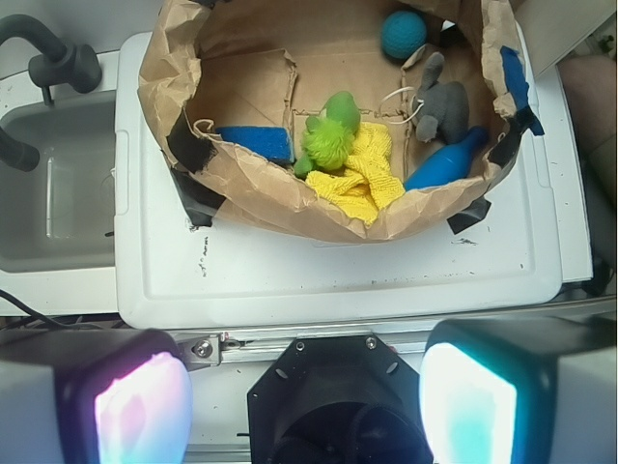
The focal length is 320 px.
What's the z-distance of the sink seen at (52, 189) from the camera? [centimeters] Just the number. 38.3
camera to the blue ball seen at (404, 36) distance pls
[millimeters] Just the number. 264
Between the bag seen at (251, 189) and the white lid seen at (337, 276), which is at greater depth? white lid
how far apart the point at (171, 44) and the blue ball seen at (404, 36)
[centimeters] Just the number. 19.3
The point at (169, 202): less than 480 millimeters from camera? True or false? true
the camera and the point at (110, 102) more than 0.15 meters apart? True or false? true
